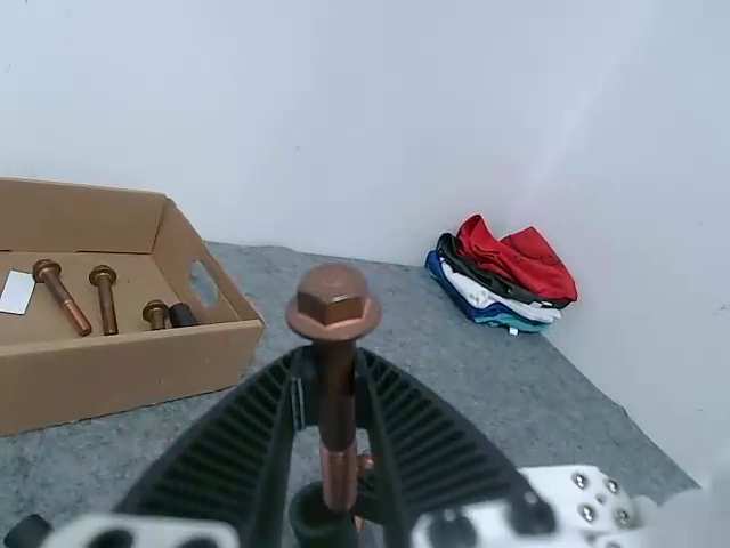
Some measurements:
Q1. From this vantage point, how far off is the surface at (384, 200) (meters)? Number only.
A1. 0.69

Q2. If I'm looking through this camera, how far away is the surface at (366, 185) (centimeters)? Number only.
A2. 65

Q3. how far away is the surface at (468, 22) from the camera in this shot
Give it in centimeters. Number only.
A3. 59

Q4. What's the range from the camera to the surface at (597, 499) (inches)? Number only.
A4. 6

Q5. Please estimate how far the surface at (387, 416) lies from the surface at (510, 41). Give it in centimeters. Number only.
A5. 65

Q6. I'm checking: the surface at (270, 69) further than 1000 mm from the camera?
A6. nope

